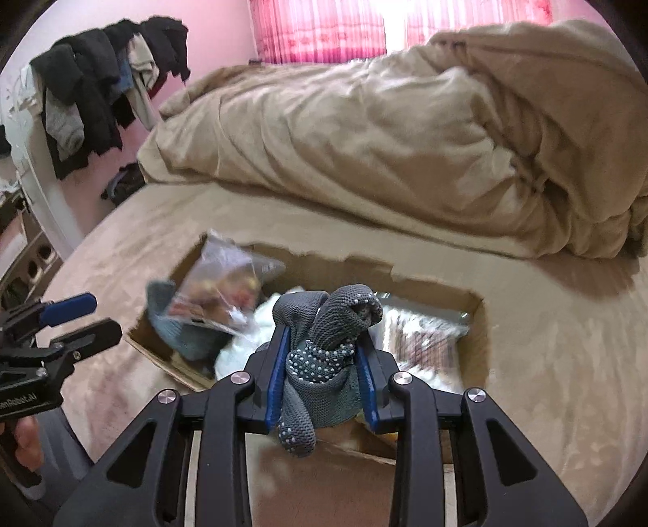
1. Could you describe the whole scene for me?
A gripper is holding a grey glove with pale dots over a shallow cardboard box that contains clear plastic packages and fabric items. The box sits on a beige bed with a bunched-up duvet behind it. In the background, dark clothes hang by a pale wall and pink curtains cover a bright window.
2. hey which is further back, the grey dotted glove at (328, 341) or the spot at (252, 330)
spot at (252, 330)
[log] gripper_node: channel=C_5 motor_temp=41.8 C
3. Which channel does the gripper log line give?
The log line gives channel C_5.
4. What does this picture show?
A black and blue gripper holds a grey dotted glove above an open cardboard box of items on a bed.
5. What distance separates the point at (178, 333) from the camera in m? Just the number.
0.170
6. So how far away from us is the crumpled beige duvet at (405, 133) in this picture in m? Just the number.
0.249
